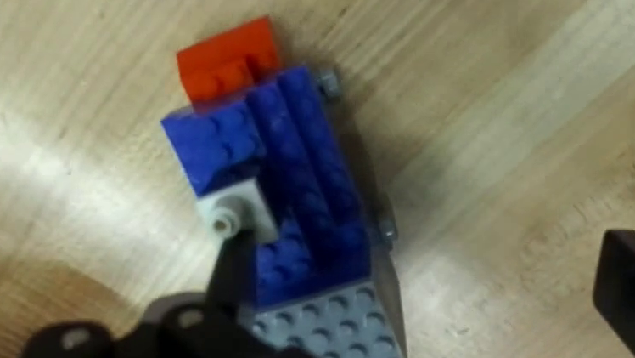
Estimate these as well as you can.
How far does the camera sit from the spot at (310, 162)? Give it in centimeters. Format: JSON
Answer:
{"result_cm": 18.4}
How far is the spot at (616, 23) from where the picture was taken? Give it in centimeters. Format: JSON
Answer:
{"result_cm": 19.7}
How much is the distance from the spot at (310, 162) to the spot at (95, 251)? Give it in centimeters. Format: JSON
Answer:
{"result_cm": 10.7}
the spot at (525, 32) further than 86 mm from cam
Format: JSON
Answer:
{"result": true}
